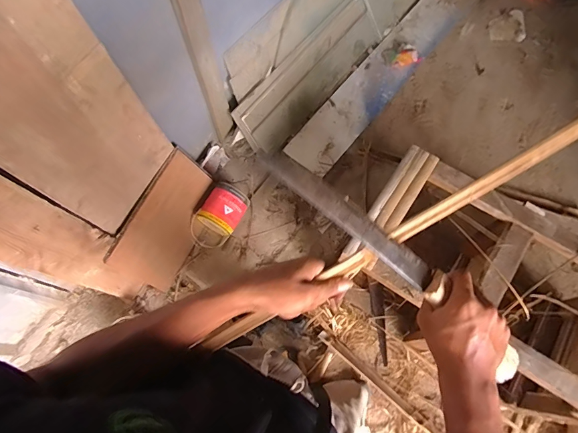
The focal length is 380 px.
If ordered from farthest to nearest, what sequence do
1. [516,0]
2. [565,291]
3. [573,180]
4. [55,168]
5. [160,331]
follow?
[516,0], [573,180], [565,291], [55,168], [160,331]

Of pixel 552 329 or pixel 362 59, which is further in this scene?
pixel 362 59

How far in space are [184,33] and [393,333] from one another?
1.20 meters

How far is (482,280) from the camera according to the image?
1019 mm

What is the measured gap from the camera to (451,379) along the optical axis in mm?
405

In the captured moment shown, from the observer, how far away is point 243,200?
4.755 feet

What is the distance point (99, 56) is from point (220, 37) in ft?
1.60

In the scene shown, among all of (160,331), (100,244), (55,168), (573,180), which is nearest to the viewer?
(160,331)

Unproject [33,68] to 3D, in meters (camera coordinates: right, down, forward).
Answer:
(-0.544, -0.316, 0.801)

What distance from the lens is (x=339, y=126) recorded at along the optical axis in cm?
168.0

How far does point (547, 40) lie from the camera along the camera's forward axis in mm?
1854

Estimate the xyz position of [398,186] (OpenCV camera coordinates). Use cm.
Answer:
(31.4, -8.7, 107.8)

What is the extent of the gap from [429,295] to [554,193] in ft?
4.84

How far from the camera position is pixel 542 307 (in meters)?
1.31

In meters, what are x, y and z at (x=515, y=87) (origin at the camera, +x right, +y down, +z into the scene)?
(1.070, -0.608, 1.776)

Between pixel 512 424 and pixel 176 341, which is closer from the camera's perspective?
pixel 176 341

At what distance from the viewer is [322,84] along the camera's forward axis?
1.70 metres

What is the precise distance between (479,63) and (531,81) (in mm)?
253

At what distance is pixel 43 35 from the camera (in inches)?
30.67

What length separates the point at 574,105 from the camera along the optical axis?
1708 mm

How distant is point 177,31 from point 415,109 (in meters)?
1.11

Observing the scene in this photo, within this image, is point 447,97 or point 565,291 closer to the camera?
point 565,291

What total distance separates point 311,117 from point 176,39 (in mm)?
738
